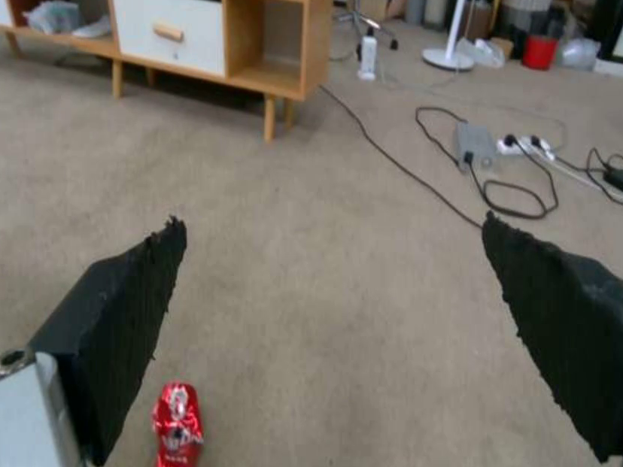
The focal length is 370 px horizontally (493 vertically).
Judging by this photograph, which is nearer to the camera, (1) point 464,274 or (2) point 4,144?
(1) point 464,274

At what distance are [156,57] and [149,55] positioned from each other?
0.100 ft

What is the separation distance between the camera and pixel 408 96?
1.895 metres

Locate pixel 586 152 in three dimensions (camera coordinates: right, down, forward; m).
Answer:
(1.183, -0.262, 1.587)

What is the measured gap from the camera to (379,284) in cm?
87.6

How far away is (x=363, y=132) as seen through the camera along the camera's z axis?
4.954 feet

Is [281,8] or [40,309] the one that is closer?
[40,309]

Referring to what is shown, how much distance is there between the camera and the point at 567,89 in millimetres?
2273

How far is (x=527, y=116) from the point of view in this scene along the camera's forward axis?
6.094ft

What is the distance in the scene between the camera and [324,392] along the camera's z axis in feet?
2.172

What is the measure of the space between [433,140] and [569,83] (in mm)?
1540

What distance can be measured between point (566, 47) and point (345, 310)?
2.829 meters

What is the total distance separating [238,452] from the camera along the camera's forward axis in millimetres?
575

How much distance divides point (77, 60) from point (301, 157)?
1.327m

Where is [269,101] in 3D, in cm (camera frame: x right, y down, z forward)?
(-15.1, -36.0, 132.8)

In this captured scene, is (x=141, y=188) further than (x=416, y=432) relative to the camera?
Yes

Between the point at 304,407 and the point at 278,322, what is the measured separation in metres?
0.164

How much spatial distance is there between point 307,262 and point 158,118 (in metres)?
0.870

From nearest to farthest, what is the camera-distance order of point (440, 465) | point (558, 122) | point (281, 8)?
point (440, 465), point (281, 8), point (558, 122)

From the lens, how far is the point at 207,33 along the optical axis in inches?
50.30

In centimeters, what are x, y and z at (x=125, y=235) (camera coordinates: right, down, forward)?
(-46.5, 0.3, 90.9)

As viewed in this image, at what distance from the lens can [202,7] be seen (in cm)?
125.0

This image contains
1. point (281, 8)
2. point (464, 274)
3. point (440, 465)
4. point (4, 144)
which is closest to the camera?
point (440, 465)
